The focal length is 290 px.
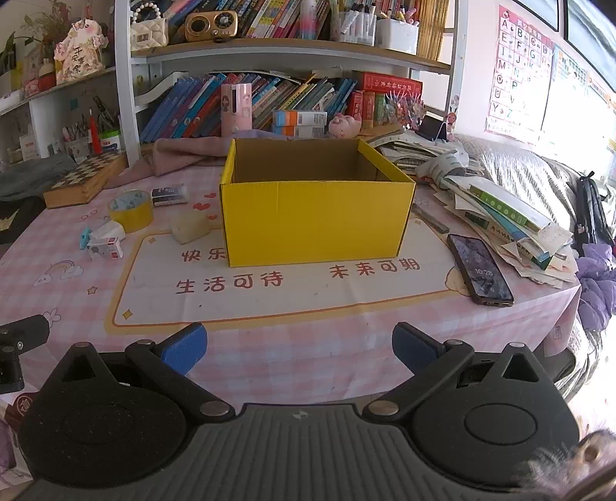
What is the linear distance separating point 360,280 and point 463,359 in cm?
30.1

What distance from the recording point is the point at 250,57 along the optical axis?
79.9cm

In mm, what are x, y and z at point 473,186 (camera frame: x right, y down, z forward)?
(359, -144, 498)

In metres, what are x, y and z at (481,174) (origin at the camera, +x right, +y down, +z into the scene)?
(0.488, -0.219, 0.632)

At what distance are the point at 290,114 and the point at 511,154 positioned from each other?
993 mm

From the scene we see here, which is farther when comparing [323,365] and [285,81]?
[285,81]

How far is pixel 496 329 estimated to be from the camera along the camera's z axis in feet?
1.134

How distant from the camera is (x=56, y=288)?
12.41 inches

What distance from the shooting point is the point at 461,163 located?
578 mm

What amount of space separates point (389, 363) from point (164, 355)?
32.0 cm

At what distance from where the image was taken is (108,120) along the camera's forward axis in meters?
0.750

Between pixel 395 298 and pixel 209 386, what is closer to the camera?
pixel 209 386

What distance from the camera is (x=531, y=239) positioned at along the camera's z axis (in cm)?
38.3

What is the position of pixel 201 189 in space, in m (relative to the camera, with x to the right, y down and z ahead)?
(-0.204, -0.140, 0.570)

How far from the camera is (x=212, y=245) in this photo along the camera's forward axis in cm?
41.6

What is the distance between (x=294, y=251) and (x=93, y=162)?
678 mm

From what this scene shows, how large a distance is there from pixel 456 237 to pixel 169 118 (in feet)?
2.662

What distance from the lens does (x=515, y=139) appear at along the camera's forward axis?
3.613 feet

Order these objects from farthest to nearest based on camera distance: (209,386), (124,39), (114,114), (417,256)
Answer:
(114,114)
(124,39)
(417,256)
(209,386)

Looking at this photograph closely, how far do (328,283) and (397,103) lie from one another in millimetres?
676

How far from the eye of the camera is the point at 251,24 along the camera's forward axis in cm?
59.6

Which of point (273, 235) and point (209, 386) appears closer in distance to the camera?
point (209, 386)

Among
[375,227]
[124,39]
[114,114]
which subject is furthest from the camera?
[114,114]
